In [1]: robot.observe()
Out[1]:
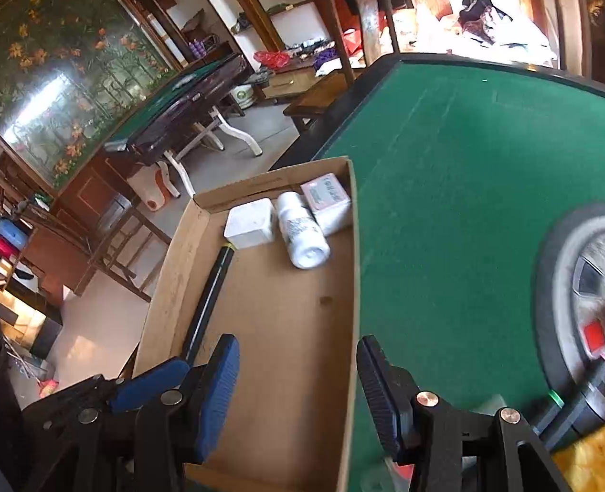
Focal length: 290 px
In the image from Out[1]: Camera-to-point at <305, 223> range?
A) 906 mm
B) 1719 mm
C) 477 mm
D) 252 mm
D
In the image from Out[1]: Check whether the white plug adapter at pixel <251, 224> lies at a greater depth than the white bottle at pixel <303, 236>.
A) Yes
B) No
A
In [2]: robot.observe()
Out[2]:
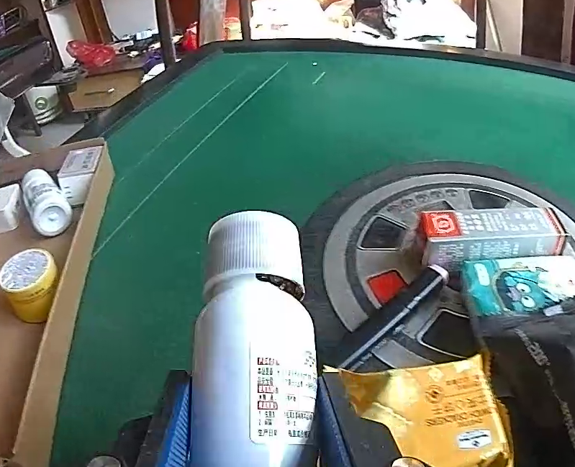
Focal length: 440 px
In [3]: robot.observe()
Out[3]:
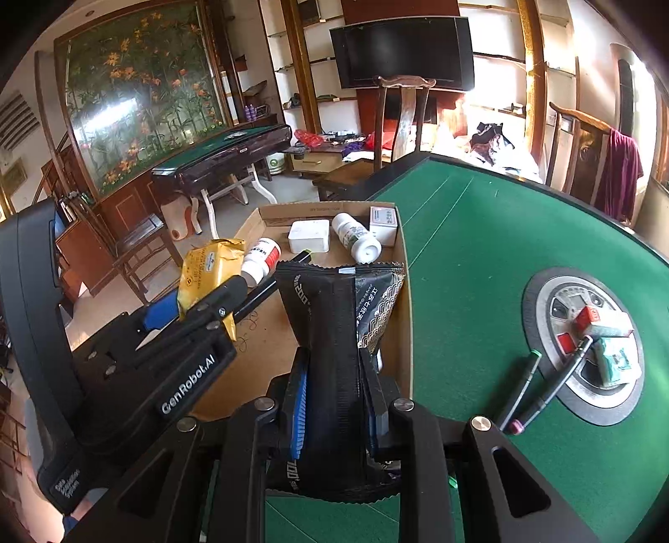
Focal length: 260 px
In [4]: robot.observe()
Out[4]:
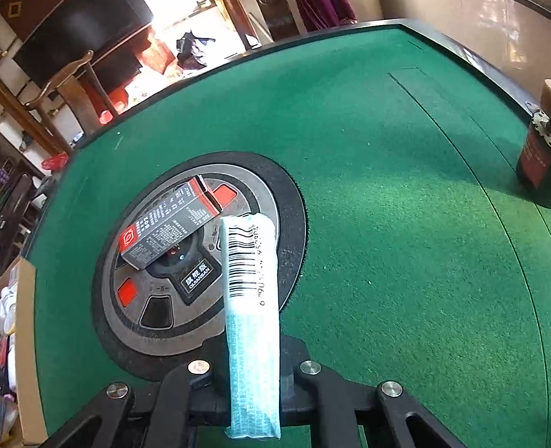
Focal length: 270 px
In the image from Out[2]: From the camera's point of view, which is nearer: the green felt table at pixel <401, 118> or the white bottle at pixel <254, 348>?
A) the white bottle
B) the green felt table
A
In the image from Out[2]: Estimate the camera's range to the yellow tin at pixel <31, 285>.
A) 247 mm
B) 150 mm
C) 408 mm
A
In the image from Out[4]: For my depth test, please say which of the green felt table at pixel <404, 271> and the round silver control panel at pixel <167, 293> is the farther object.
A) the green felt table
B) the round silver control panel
B
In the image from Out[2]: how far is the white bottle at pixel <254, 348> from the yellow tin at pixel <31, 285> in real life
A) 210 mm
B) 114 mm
A
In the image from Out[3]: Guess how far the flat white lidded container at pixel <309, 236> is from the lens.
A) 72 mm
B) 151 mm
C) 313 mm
C
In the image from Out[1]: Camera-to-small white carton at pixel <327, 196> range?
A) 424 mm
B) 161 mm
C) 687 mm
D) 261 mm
D
